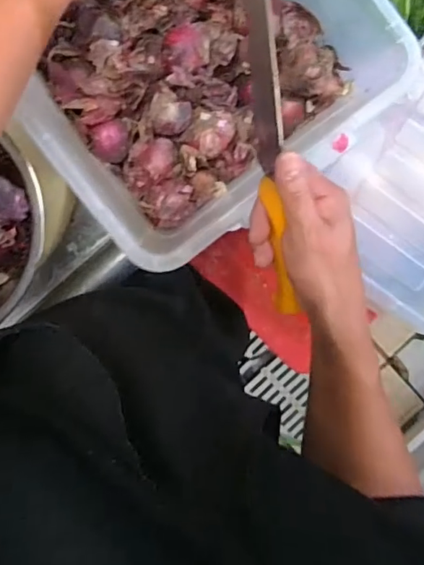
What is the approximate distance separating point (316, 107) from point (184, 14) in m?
0.171

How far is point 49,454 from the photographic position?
0.294m

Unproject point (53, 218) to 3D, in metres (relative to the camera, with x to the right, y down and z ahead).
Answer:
(-0.161, -0.069, 0.533)

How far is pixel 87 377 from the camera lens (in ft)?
1.070

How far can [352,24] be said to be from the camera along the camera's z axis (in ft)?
1.439

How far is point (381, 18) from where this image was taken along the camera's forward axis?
39.8 cm

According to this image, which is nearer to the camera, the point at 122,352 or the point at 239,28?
the point at 122,352

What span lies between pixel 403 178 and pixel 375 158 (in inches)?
2.16

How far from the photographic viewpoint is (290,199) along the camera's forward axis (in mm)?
348

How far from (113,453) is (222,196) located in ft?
0.861

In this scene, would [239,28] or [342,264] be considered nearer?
[342,264]

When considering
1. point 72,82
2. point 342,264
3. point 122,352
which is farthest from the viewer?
point 72,82

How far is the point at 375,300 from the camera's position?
0.789 meters

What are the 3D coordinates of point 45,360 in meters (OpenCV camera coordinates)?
(-0.096, 0.042, 0.321)

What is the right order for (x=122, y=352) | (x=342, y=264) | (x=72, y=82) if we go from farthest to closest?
1. (x=72, y=82)
2. (x=122, y=352)
3. (x=342, y=264)

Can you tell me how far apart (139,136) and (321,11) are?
221mm

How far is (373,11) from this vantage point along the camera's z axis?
40.0 centimetres

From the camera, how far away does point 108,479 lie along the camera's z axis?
303 mm

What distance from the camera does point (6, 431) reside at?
0.955 ft

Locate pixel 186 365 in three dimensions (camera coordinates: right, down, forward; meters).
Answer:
(-0.020, 0.066, 0.453)

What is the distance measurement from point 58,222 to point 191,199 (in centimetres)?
14.6

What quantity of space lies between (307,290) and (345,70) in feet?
0.947
